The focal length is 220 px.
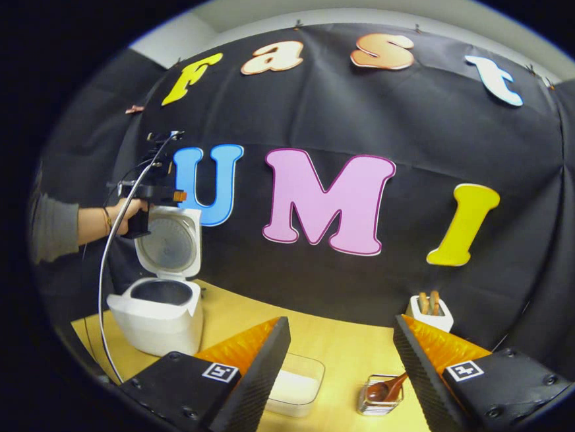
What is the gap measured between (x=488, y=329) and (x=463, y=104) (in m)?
0.878

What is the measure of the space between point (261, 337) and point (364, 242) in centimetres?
49.2

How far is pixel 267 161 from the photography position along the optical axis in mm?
595

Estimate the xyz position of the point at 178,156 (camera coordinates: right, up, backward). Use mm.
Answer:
(-430, 254, -701)

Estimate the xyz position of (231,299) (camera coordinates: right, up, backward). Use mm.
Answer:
(-253, -382, -798)

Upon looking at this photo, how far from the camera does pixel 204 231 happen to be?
74.9 cm

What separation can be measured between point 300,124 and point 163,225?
52.2 cm

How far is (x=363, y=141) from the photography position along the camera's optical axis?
50.3 cm

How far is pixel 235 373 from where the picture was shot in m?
0.064

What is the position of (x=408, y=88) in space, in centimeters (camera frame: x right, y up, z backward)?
(31.3, 43.3, -42.9)

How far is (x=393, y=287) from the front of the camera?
22.05 inches

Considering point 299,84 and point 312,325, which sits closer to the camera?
point 299,84

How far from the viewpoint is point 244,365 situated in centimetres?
7.7

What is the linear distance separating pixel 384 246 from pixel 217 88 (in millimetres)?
824

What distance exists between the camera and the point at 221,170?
64.9 centimetres

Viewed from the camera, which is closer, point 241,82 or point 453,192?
point 453,192

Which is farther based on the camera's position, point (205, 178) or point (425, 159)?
point (205, 178)

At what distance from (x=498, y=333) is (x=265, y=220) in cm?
96.2

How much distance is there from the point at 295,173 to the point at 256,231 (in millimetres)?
240

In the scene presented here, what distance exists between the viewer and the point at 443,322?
368 millimetres

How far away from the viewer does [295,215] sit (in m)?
0.598
